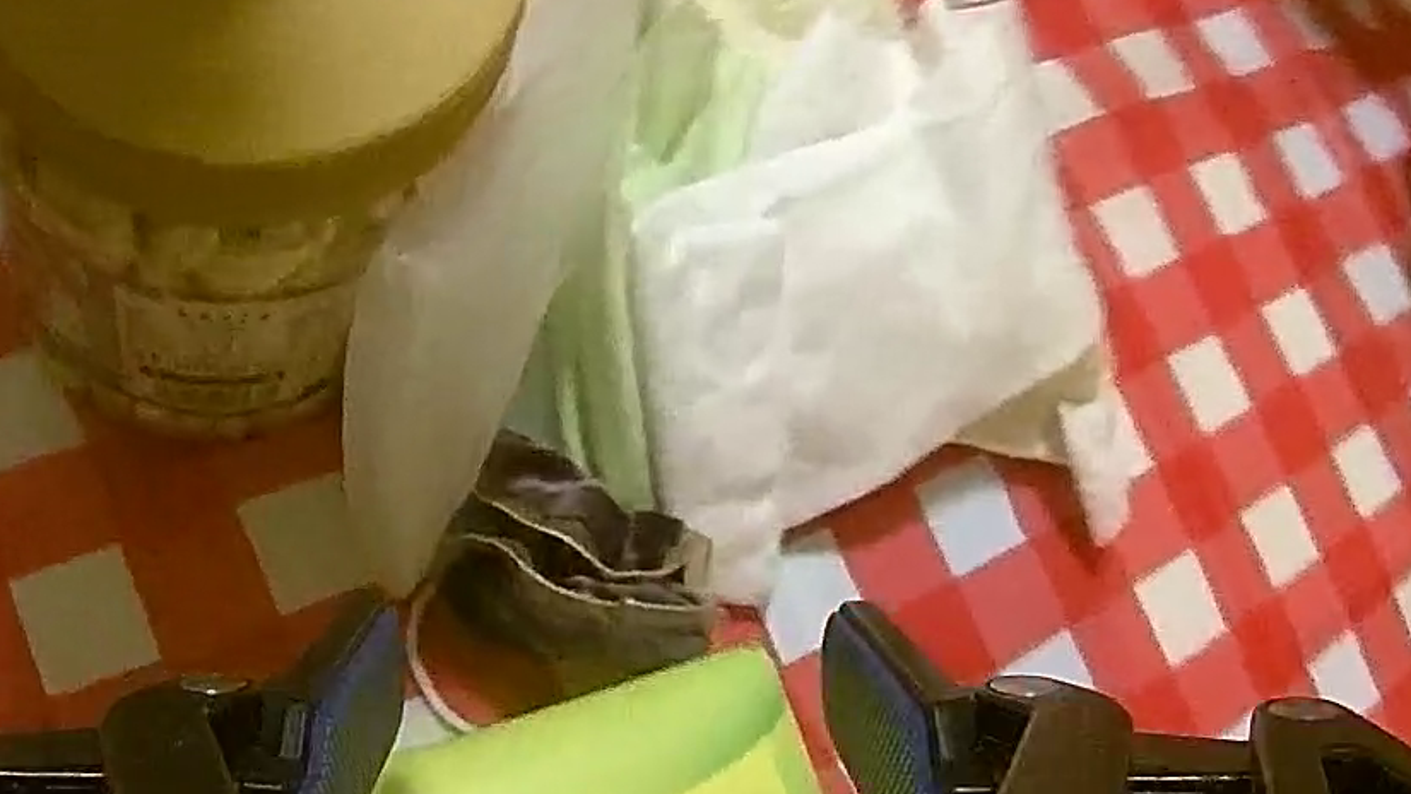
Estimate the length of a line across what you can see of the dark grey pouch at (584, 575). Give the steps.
Actual span ≈ 3.4 cm
Endpoints: (536, 662), (622, 507)
Span in the image = √((622 - 536)² + (662 - 507)²) = 177 px
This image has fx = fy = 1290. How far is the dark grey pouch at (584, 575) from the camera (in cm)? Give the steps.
Distance = focal length · actual span / span in the image = 1290 · 3.4 / 177 = 24.8 cm
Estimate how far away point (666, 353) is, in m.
0.26
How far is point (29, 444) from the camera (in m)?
0.26
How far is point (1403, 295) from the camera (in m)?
0.41
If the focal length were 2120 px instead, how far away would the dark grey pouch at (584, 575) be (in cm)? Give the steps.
Distance = focal length · actual span / span in the image = 2120 · 3.4 / 177 = 40.7 cm
